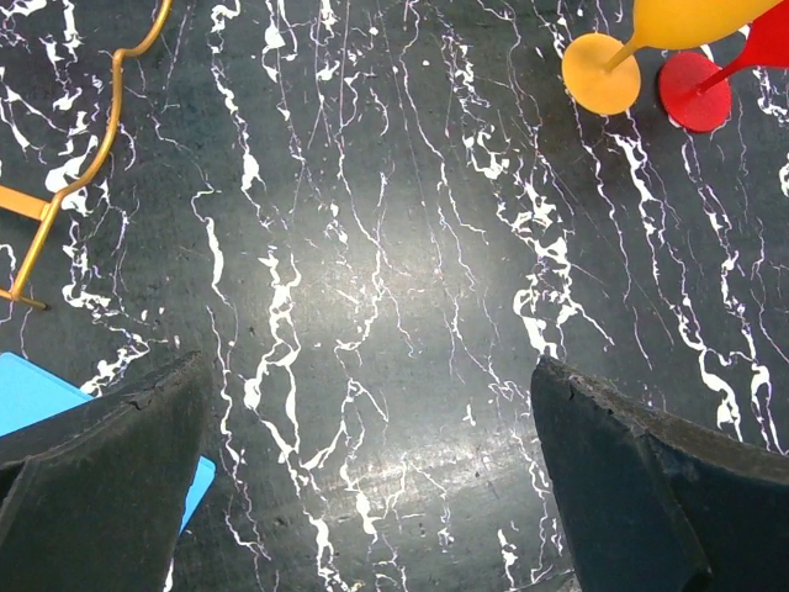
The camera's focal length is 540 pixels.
If a box is put right beside the yellow disc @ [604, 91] on its left-hand side in the picture, is it horizontally closer to the blue card @ [5, 407] than the yellow disc is?
=> Yes
Looking through the back of a transparency of this image, is the blue card @ [5, 407] on the right or left of the yellow disc?
=> Right
